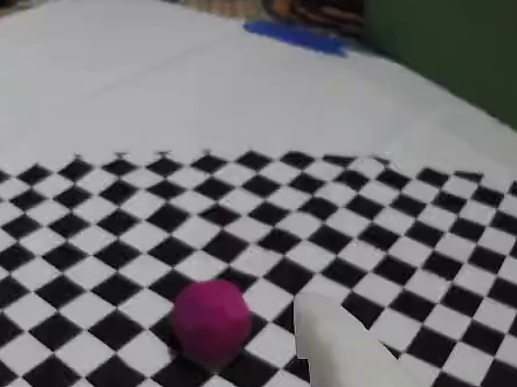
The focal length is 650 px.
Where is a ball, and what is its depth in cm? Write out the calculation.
Position in the image: (213, 319)
Edge pixels: (186, 357), (234, 285)
Size in the image = √((234 − 186)² + (357 − 285)²) = 87 px
Physical size ≈ 3.7 cm
Distance from the camera = focal length × physical size ÷ size in the image = 650 × 3.7 ÷ 87 = 27.6 cm
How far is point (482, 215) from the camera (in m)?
0.366
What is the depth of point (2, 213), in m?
0.358
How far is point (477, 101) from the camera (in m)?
0.487
